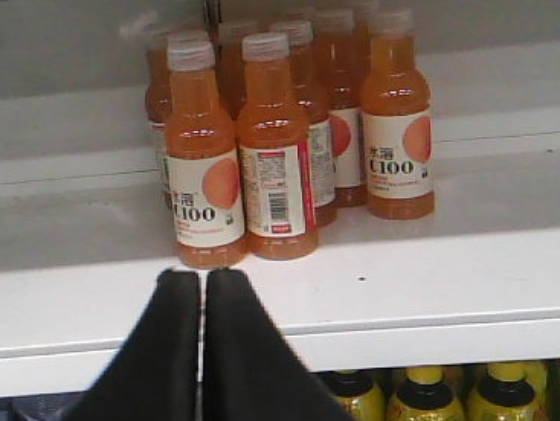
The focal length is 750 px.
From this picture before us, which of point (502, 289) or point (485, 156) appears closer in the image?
point (502, 289)

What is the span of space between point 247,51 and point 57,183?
1.175 ft

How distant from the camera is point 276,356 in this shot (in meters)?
0.092

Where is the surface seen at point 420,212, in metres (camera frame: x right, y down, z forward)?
(0.130, 0.001, 0.732)

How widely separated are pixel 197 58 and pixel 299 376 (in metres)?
0.544

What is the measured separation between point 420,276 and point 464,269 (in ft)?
0.120

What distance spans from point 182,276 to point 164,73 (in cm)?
61.9

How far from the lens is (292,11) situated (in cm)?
82.0

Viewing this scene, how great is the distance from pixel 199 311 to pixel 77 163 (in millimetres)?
798

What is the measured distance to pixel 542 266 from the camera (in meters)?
0.633

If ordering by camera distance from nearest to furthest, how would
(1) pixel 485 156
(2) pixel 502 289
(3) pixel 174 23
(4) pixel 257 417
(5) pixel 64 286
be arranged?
1. (4) pixel 257 417
2. (2) pixel 502 289
3. (5) pixel 64 286
4. (3) pixel 174 23
5. (1) pixel 485 156

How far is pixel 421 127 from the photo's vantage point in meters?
0.702

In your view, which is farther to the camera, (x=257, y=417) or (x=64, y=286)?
(x=64, y=286)

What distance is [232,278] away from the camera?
0.112m

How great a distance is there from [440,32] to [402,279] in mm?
333

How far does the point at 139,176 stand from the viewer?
87.1 centimetres

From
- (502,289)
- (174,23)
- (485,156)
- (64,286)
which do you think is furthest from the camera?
(485,156)

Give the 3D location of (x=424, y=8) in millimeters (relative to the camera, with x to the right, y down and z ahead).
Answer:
(156, -220, 823)

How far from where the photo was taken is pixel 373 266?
651 mm

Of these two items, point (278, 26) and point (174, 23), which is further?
point (174, 23)

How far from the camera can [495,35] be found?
837 millimetres

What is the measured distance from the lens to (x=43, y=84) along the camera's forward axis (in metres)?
0.828

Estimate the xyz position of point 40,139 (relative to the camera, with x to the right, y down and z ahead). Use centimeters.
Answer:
(-27.8, -8.1, 85.1)
